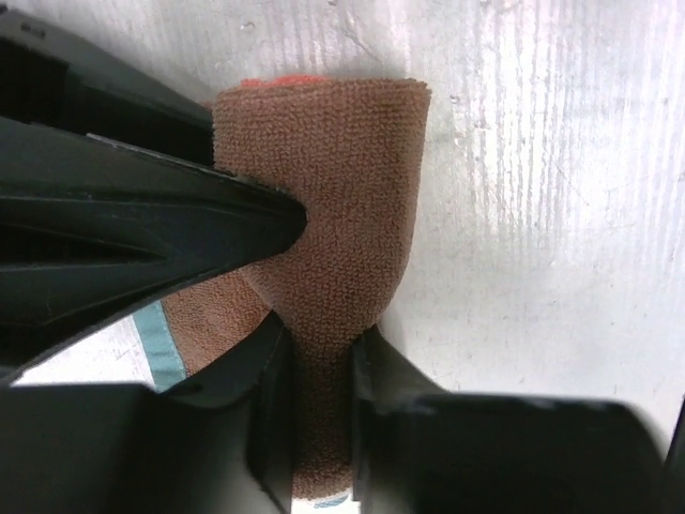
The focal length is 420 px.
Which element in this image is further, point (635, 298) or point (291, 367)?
point (635, 298)

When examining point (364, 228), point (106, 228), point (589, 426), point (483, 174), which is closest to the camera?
point (589, 426)

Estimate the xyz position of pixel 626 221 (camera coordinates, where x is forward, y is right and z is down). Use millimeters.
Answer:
(136, 94, -13)

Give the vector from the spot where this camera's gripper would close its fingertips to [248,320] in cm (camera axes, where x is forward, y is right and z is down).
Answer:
(1.0, -3.0, 0.5)

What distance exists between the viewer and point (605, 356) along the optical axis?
0.522ft

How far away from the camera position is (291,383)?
116 mm

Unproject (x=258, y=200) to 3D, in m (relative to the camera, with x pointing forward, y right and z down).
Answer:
(0.103, -0.020, -0.015)

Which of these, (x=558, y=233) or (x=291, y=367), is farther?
(x=558, y=233)

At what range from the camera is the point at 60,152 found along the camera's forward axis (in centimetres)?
8.1

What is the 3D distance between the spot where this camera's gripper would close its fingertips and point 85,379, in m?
0.134

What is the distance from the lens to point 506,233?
0.469ft

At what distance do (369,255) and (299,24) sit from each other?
0.234ft

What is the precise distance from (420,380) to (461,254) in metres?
0.078

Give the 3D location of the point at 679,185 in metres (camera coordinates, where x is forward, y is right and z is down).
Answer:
(0.129, 0.105, -0.024)

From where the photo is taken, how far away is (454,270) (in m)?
0.151

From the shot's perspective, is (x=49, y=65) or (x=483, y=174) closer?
(x=49, y=65)

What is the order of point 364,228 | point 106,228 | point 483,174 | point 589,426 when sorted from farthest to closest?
point 483,174 → point 364,228 → point 106,228 → point 589,426

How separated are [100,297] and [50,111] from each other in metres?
0.050

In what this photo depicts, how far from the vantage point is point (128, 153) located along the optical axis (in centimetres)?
9.1

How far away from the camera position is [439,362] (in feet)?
0.556

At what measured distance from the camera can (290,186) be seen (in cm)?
11.1

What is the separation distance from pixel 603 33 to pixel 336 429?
0.134m

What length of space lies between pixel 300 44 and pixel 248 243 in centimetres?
6.4

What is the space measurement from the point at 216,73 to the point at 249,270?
63 millimetres

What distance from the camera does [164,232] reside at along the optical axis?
9.8 centimetres

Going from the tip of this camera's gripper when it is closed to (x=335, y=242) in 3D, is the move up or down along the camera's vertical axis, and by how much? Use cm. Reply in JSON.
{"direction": "up", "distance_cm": 2.2}

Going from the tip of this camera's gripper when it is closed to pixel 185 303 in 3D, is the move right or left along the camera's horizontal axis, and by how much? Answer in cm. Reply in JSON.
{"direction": "left", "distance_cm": 5.6}
